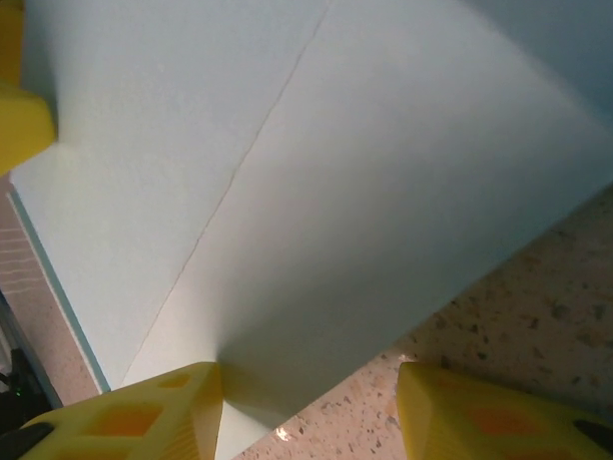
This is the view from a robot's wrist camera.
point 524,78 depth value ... 6.5 centimeters.
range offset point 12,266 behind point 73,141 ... 35.9 centimeters.
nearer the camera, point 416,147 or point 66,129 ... Point 416,147.
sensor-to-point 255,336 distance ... 10.7 centimeters.
